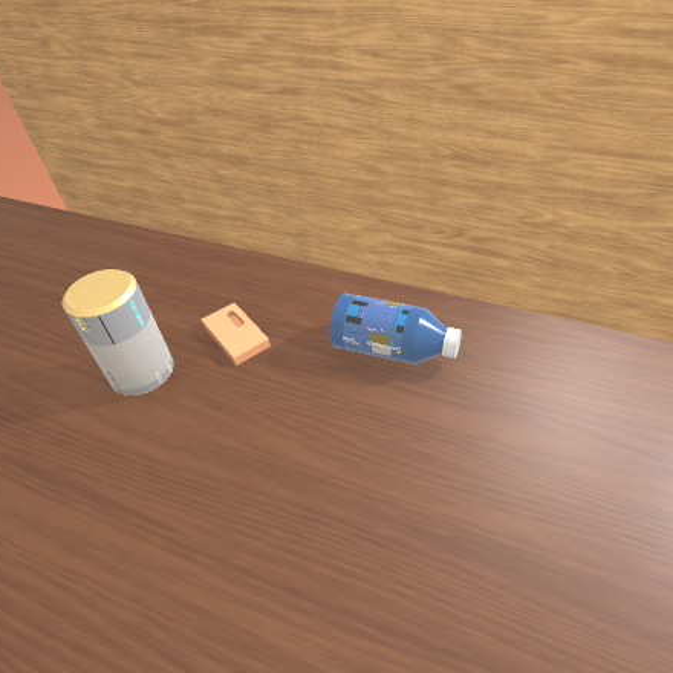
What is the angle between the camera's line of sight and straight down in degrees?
45

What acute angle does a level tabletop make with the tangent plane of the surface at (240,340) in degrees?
0

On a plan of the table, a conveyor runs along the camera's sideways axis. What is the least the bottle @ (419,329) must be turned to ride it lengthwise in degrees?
22

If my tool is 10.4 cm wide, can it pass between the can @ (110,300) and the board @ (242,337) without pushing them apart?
no

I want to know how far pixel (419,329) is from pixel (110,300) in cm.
28.9

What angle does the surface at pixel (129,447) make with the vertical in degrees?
90

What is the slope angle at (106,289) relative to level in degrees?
0

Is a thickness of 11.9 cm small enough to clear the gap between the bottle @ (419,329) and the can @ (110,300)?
yes

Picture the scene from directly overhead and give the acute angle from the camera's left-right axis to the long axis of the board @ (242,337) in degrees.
54

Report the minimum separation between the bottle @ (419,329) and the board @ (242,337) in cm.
7.5

